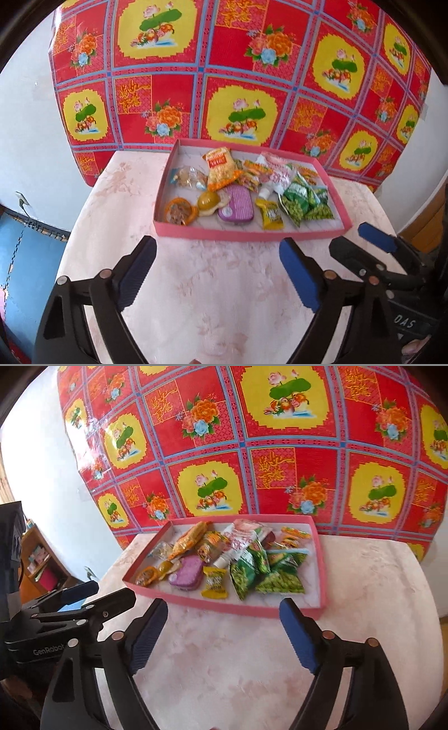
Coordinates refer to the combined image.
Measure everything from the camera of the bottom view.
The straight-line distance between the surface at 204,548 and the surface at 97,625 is nineteen centimetres.
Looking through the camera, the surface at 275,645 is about sixteen centimetres away.
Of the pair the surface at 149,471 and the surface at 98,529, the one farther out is the surface at 98,529.
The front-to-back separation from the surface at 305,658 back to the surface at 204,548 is nineteen centimetres.
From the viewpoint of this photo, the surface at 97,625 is eight centimetres away.
